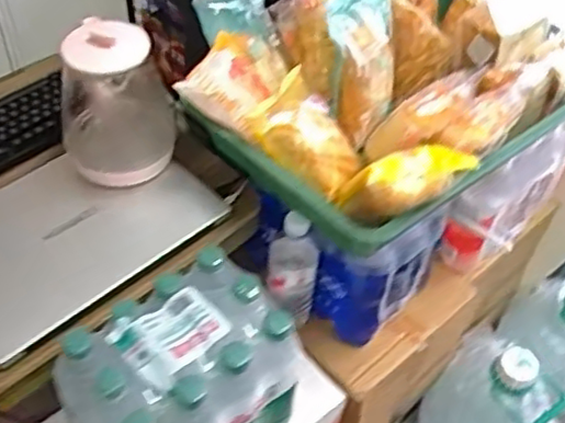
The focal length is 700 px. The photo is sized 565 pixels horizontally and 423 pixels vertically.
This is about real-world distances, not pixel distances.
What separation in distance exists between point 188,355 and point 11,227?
0.314 meters

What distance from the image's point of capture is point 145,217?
906 mm

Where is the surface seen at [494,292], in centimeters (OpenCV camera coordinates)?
(38.9, 14.9, 129.7)

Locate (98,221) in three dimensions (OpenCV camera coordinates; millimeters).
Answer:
(-241, 14, 898)

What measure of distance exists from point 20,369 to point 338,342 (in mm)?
451

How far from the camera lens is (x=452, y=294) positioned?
1.074 metres

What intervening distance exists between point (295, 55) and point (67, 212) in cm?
36.7

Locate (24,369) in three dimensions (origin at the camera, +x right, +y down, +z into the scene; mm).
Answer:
(-290, 178, 770)

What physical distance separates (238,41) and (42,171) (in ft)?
1.056

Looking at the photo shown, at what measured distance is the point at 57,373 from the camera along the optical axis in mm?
773

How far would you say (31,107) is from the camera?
1.010 m

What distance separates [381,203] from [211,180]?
12.59 inches

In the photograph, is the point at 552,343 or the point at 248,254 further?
the point at 552,343

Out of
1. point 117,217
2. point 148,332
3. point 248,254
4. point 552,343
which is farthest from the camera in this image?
point 552,343

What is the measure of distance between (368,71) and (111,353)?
45.7 cm

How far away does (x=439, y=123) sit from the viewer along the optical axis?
0.830 metres

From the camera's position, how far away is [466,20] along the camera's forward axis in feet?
3.277

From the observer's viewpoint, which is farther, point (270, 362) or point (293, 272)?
point (293, 272)

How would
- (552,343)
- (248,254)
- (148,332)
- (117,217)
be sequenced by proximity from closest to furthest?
(148,332), (117,217), (248,254), (552,343)

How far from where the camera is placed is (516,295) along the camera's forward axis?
54.32 inches

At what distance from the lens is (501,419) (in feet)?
3.731

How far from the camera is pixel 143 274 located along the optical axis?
2.812 feet

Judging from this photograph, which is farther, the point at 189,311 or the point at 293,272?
the point at 293,272
